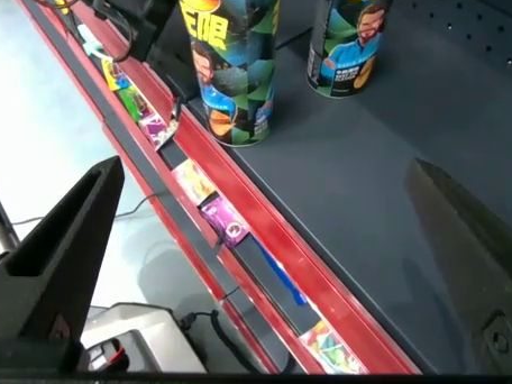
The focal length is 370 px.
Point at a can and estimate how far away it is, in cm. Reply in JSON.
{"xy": [354, 1], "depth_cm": 28.4}
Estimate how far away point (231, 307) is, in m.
1.07
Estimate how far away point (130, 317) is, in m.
1.02
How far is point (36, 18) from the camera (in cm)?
188.3
